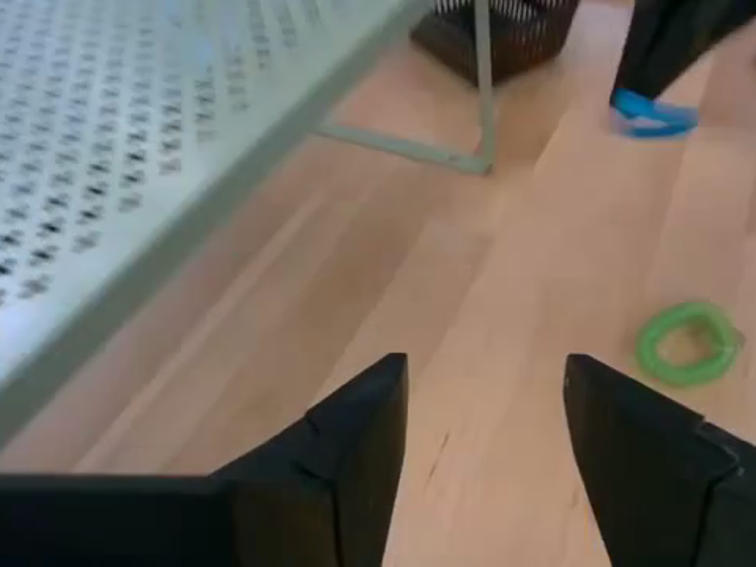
<question>sideways offset the riser at 120,142 vs gripper
Use inches.</question>
<answer>4.5 inches to the left.</answer>
<question>How far does the TCP still need to travel forward to reach the level of the riser at 120,142? Use inches.</question>
<answer>2.9 inches.</answer>
